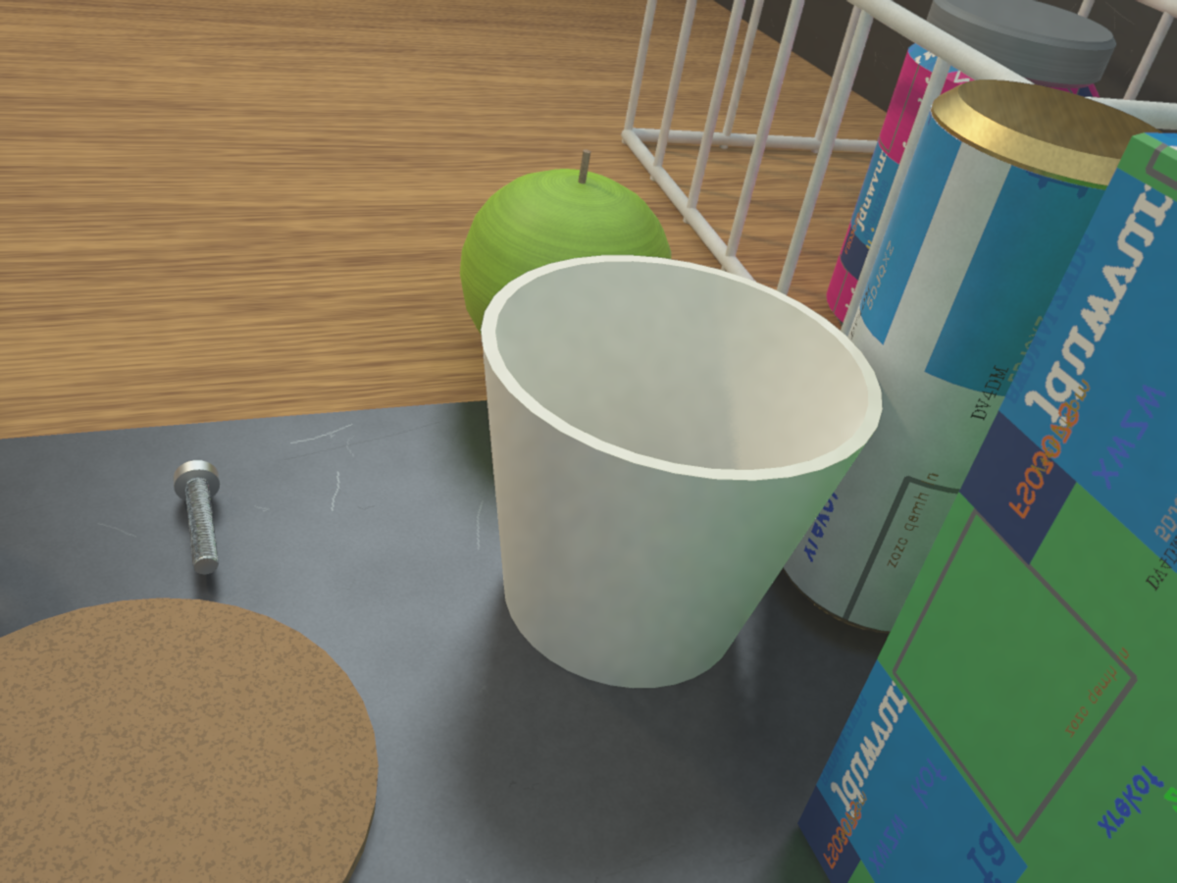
the spot at pixel <803, 384> distance from lens: 25.4 cm
viewer distance to the spot at pixel <1175, 81>: 48.1 cm
estimated depth of the spot at pixel <690, 387>: 27.4 cm
est. distance the bolt seen at <197, 497> to the spot at pixel <803, 384>: 15.6 cm
